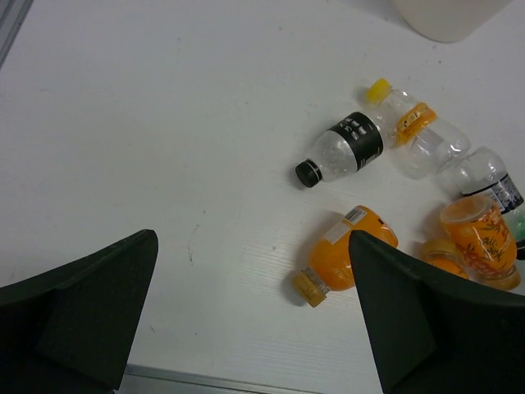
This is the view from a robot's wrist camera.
**Question:** Suppose the fingers open to 0.012 m. Is the cap at pixel x=308, y=172 too wide to slip between them? (yes/no)
**Answer:** Yes

**Question:** For a robot that picked up the bottle at pixel x=431, y=144, which way would it carry it to reach the cap at pixel x=308, y=172, left or right in the frame?
**Answer:** Left

**Question:** Relative to the cap at pixel x=308, y=172, where is the dark label at pixel x=359, y=131 along the camera's left/right, up/down and forward/back axes?
**Answer:** 0.058 m to the right, then 0.047 m up, then 0.005 m back

